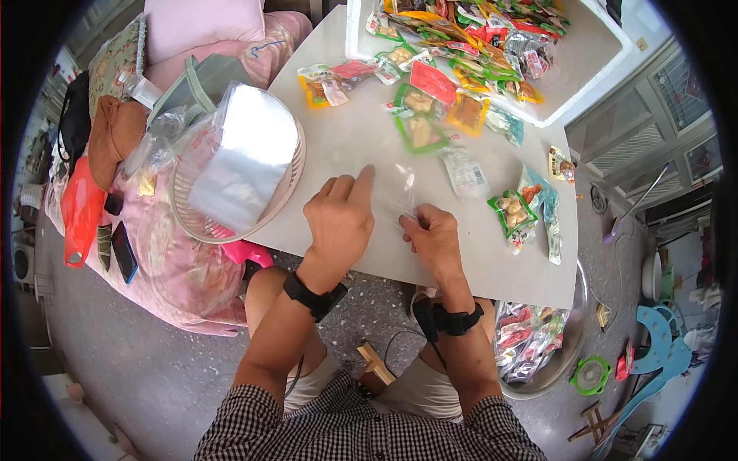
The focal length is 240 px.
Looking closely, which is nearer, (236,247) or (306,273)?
(306,273)

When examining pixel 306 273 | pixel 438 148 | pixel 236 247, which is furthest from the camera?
pixel 438 148

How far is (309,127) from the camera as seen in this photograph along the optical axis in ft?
1.30

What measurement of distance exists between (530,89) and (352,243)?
1.933 feet

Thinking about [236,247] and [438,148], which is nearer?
[236,247]

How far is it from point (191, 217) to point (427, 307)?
48.2 cm

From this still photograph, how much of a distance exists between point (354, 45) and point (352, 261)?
1.433 ft

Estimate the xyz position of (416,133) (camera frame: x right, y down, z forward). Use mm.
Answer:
(85, -180, 403)

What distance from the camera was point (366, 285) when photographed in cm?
80.4

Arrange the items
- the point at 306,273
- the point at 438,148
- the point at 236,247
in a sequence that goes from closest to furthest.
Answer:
the point at 306,273 < the point at 236,247 < the point at 438,148

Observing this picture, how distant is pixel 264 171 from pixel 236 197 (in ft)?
0.21

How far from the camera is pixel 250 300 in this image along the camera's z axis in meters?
0.32

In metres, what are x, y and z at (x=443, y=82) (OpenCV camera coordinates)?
(0.153, -0.312, 0.403)

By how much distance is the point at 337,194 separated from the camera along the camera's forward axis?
0.793ft

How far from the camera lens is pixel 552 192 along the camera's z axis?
41.0cm

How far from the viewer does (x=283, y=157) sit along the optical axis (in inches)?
14.07

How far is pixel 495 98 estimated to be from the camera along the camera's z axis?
42.0 centimetres

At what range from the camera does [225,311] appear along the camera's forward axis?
18.55 inches

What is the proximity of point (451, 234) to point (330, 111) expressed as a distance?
0.31 m

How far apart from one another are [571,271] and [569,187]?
8.45 inches

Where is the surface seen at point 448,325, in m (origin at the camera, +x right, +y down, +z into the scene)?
(0.113, 0.137, 0.309)

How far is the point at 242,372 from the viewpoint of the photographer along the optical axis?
235 mm
